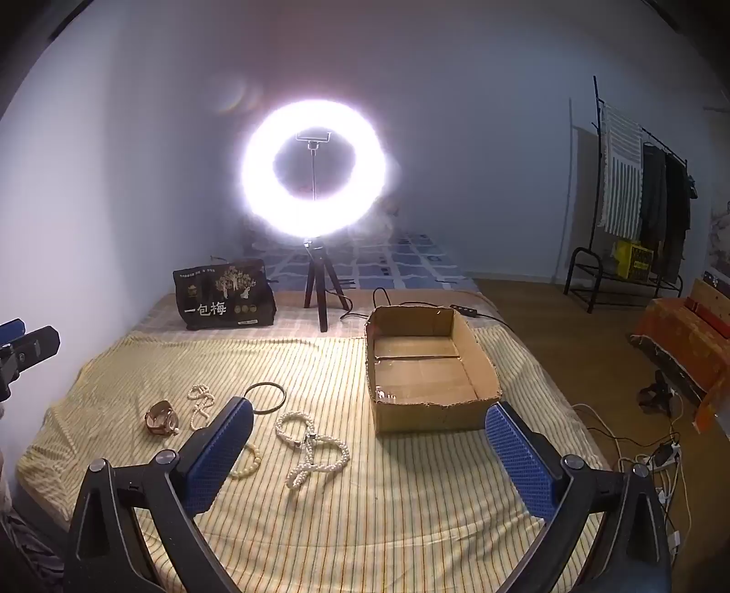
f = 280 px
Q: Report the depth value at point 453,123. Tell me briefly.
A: Maybe 146.3 cm.
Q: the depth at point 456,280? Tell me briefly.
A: About 94.3 cm.
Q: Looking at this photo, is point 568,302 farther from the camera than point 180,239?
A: yep
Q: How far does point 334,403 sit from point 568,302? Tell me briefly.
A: About 190.8 cm.
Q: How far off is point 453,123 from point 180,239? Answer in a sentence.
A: The distance is about 171.2 cm.
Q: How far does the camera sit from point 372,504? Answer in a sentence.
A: I'd estimate 25.2 cm.
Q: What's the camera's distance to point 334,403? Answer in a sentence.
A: Point 334,403 sits about 39.5 cm away.
